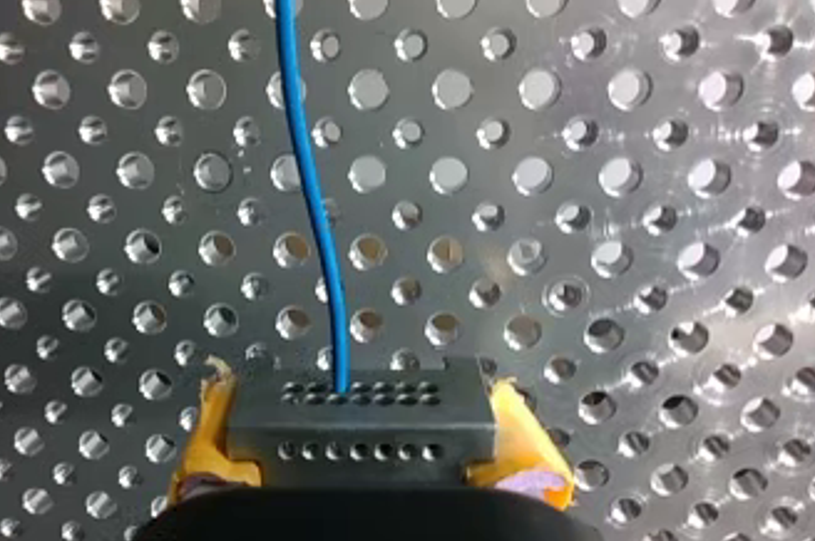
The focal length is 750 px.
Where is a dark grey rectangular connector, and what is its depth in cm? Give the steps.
Location: (393, 433)
Edges: (229, 429), (492, 420)
Apparent span = sqrt((492 - 229)^2 + (429 - 420)^2) = 263 px
Real span: about 4.3 cm
Depth = focal length * real span / apparent span = 750 * 4.3 / 263 = 12.3 cm
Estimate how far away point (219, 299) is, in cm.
20.1
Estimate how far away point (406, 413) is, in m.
0.123
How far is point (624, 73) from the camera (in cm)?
17.3
